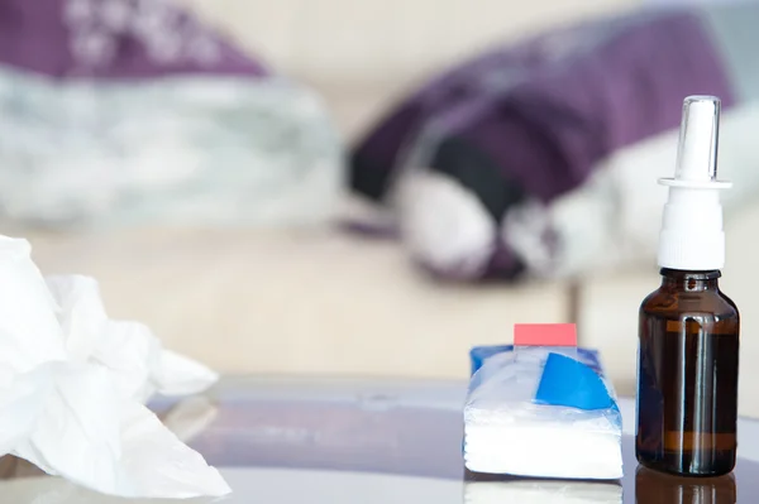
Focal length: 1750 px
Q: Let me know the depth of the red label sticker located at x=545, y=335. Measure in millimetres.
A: approx. 576 millimetres
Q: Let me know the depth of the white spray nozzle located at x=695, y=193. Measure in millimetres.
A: approx. 534 millimetres
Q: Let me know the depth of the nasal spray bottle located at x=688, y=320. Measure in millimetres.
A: approx. 528 millimetres
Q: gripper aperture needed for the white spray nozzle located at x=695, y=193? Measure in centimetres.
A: approx. 1.9 centimetres
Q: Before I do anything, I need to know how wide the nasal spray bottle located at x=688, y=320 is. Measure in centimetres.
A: approx. 2.9 centimetres
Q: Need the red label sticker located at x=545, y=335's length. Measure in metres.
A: approx. 0.020 metres
